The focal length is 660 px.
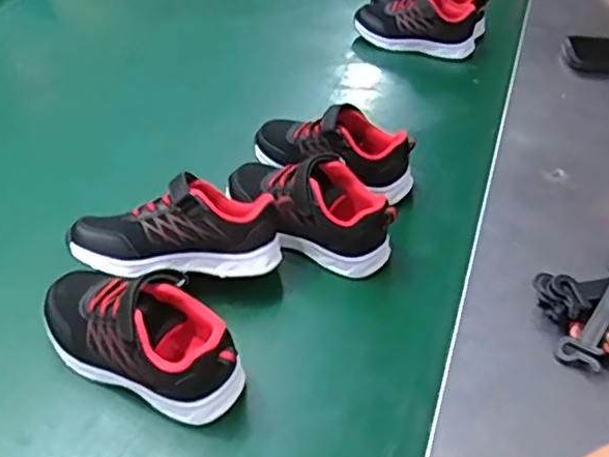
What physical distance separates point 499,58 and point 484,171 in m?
0.280

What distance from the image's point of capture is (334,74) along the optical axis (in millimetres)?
932

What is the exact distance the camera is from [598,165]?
73.3 cm

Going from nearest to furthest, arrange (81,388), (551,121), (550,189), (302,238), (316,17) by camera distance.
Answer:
(81,388) → (302,238) → (550,189) → (551,121) → (316,17)

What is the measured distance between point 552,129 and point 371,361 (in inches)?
15.81

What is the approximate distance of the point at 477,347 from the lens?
0.500 metres

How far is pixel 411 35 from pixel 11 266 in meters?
0.608

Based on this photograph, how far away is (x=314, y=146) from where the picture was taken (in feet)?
2.158

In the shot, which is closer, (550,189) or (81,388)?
(81,388)

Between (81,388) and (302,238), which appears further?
(302,238)

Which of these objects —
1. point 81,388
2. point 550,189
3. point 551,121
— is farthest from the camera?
point 551,121

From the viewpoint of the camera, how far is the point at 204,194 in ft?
1.808

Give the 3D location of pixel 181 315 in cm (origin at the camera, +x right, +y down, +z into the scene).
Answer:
(-9.1, 6.5, 49.5)

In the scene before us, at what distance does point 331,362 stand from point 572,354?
180 mm

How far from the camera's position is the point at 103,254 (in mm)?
527

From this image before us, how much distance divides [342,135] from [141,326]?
281 mm

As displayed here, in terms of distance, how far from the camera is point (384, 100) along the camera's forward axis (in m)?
0.835

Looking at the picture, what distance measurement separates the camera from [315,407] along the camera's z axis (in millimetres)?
488

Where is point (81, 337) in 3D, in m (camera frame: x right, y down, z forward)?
(-0.162, 0.079, 0.485)

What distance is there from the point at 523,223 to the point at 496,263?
0.197 feet

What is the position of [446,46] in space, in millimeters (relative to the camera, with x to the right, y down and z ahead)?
(198, -254, 913)

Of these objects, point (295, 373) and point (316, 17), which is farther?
point (316, 17)

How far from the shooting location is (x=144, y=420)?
471 millimetres
